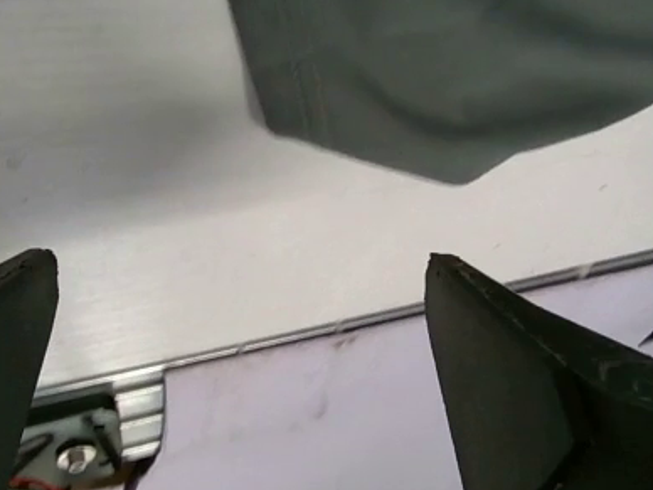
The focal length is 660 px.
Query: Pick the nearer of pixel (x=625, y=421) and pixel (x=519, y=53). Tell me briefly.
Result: Pixel (x=625, y=421) sits closer.
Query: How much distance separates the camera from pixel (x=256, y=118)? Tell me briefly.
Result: Pixel (x=256, y=118) sits about 22 centimetres away.
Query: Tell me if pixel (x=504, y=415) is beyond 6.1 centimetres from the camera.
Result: Yes.
